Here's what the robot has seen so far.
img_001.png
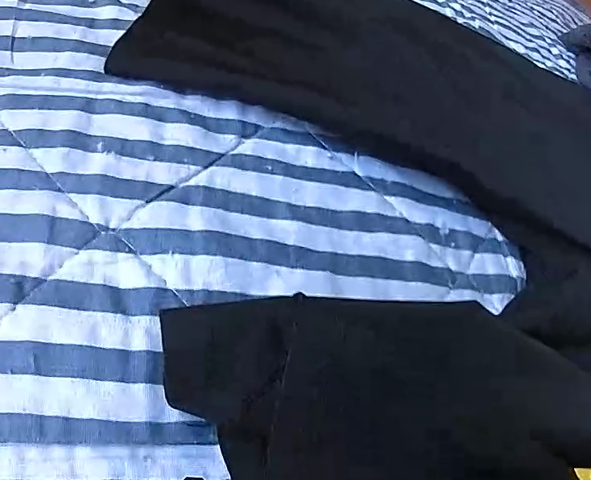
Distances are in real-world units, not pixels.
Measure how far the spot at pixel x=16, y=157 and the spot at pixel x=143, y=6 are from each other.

It's about 11.4 centimetres.

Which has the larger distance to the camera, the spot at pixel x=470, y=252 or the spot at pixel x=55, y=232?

I'd go with the spot at pixel x=470, y=252.

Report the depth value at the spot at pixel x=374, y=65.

It's about 24.2 centimetres away.

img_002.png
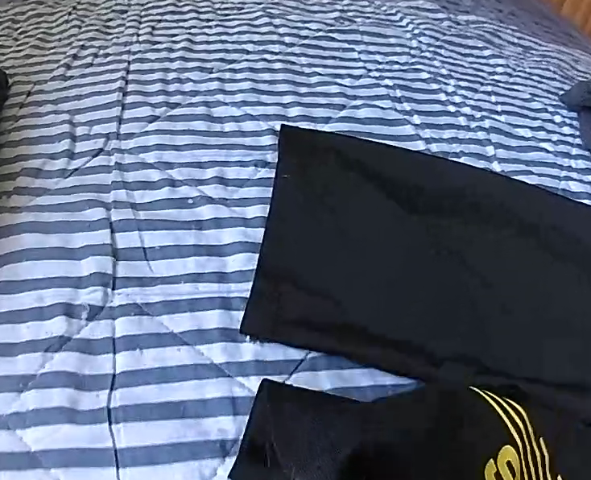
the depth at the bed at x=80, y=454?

The depth is 19.5 centimetres.

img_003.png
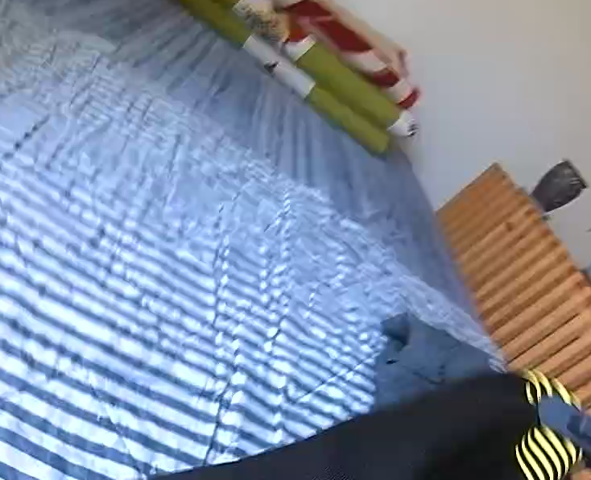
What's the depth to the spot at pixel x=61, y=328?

Around 32.9 centimetres.

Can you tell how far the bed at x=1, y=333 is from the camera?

It's roughly 29.1 centimetres from the lens.

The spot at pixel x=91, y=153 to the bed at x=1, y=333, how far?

Straight line: 26.0 centimetres.

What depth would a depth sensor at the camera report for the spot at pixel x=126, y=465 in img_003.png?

The camera is 28.6 centimetres from the spot at pixel x=126, y=465 in img_003.png.

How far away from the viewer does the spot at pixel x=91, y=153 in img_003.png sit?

Depth: 50.0 centimetres.

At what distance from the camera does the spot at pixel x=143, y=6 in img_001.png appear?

It's roughly 22.2 centimetres from the lens.

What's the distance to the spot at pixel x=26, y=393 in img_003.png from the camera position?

Somewhere near 27.4 centimetres.

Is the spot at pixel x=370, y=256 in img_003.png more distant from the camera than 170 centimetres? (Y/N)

N.

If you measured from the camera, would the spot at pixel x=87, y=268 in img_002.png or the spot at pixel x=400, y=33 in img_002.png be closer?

The nearer one is the spot at pixel x=87, y=268 in img_002.png.

